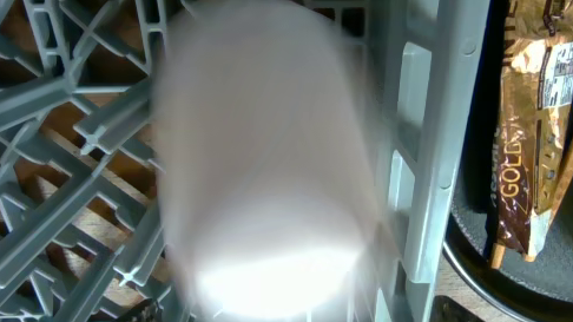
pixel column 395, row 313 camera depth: 15.2 cm
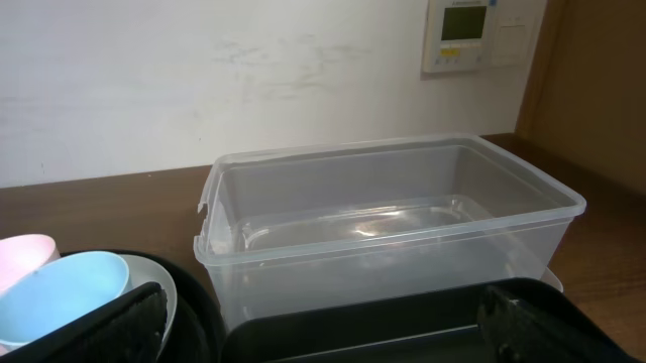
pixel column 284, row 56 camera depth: 55.1 cm
